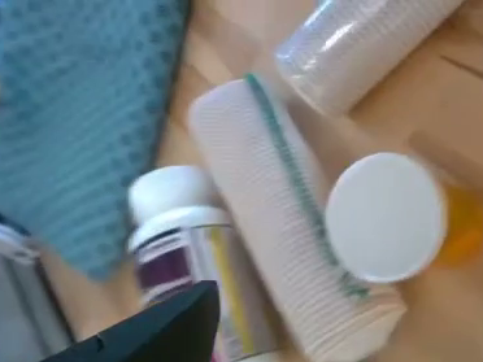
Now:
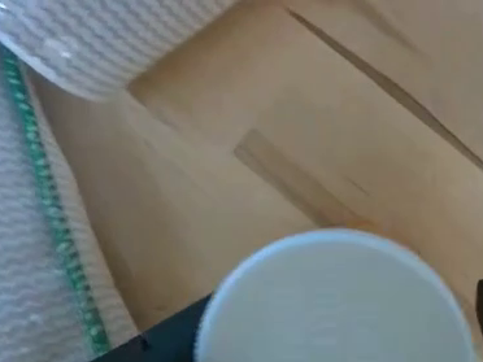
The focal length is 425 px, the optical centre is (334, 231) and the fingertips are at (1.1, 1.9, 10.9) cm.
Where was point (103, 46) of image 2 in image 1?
[338, 87]
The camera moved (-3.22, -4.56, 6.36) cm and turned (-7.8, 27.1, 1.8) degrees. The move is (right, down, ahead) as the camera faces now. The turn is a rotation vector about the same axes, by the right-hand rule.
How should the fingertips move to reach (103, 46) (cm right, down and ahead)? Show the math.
Match in image 1: (338, 87)
Lens distortion: small
Without the rotation = (338, 87) rotated by (7.8, -27.1, -1.8) degrees = (107, -2)
Shift in y = -2 - 46 = -48 px
Pixels from centre = -2 - 231 = -233 px
Depth = (focal length * move down - pixels from centre * move ahead) / shift = (425 * (-4.56) - (-233) * 6.36) / (-48) = (-1938 - (-1481.88)) / (-48) = -456.12 / (-48) = 9.5 cm
Right of the camera = (x - centre x) * depth / focal length = (103 - 334) * 9.5 / 425 = -5.2 cm
Down from the camera = (y - centre y) * depth / focal length = (46 - 231) * 9.5 / 425 = -4.1 cm
From the fingertips = (right, down, depth) - fingertips = (-5.2, -4.1, 9.5) - (1.1, 1.9, 10.9) = (-6.3, -6.0, -1.4) cm
Would closing now pinch that exact spot? no
